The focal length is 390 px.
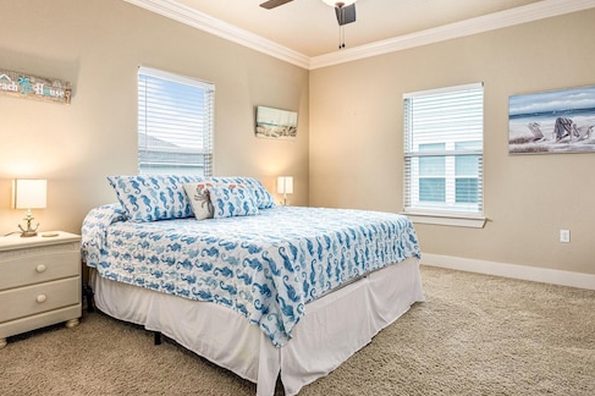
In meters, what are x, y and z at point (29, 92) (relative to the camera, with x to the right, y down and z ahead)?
(-2.02, -0.80, 2.87)

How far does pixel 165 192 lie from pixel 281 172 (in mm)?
2317

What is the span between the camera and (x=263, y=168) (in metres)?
5.00

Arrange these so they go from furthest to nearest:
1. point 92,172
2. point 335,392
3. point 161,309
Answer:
point 92,172, point 161,309, point 335,392

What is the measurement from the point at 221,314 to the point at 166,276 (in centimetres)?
50

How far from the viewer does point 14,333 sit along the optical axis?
8.15 ft

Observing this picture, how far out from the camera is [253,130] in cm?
484

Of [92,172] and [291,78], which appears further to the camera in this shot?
[291,78]

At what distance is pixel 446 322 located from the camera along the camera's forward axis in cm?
298

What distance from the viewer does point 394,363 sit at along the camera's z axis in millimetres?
2339

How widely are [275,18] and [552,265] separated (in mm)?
3830

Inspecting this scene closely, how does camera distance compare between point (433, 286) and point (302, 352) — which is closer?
point (302, 352)

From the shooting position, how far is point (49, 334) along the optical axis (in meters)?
2.67

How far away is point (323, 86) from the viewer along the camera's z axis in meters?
5.57

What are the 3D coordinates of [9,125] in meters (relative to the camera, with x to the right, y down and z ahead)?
(-2.12, -0.53, 2.79)

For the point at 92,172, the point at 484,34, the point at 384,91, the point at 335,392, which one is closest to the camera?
the point at 335,392

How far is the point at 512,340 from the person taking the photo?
2.67 m

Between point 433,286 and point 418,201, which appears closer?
point 433,286

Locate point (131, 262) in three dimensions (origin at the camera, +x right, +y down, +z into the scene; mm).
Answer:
(-1140, 436, 2671)

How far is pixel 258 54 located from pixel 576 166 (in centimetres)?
367

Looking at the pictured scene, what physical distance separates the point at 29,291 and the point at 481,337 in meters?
3.02

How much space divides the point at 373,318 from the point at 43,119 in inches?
114

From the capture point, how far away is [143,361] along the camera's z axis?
2316mm
